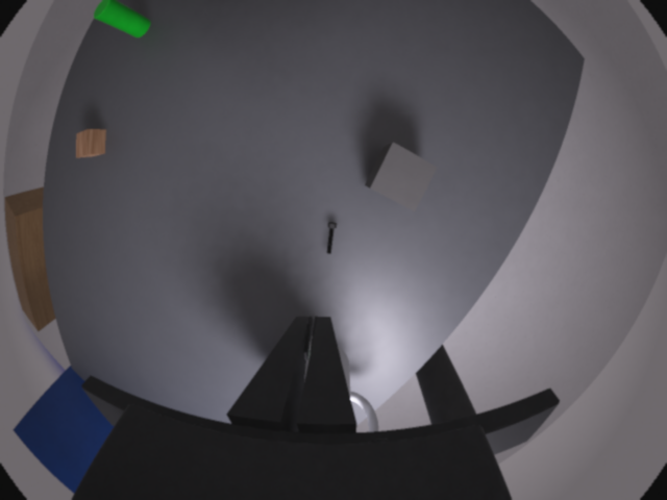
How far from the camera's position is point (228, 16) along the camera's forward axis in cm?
13.5

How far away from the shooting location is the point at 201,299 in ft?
0.74

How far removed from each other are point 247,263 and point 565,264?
1.98m

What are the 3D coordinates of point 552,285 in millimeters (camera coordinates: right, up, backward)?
(1559, -255, -1244)

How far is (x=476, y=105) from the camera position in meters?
0.16

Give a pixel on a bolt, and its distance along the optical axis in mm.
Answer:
[330,235], 195 mm

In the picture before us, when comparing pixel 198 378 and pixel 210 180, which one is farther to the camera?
pixel 198 378

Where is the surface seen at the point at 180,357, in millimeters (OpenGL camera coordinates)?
(-199, -141, -257)

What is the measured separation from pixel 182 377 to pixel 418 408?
6.407 ft

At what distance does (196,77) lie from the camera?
0.15m

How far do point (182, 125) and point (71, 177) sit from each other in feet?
0.70

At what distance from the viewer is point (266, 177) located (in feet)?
0.61

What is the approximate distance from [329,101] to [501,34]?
192 mm

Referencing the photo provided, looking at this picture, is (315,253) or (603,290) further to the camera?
(603,290)

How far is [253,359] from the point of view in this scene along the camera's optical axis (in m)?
0.25

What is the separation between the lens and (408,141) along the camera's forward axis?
17.4 centimetres

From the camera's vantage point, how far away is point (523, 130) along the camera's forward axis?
0.16m

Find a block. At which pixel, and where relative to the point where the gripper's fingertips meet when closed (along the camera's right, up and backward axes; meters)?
(91, 143), offset (-0.246, 0.140, -0.054)

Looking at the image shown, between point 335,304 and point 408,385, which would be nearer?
point 335,304
